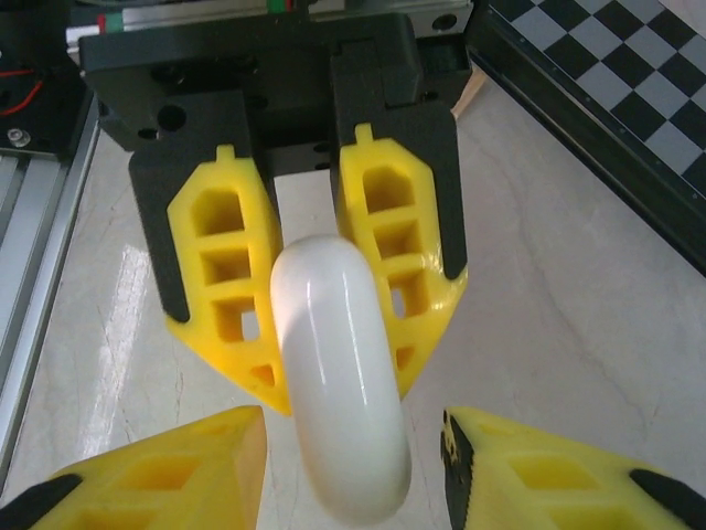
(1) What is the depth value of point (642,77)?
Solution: Looks like 39.2 centimetres.
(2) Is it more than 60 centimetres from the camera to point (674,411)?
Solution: No
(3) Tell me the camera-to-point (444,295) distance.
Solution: About 9.9 centimetres.
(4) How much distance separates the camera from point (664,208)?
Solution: The camera is 37.2 centimetres from point (664,208).
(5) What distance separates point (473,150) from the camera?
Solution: About 38.8 centimetres from the camera.
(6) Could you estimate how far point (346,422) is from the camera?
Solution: It's 8.2 centimetres away.
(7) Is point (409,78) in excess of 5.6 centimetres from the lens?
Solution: Yes
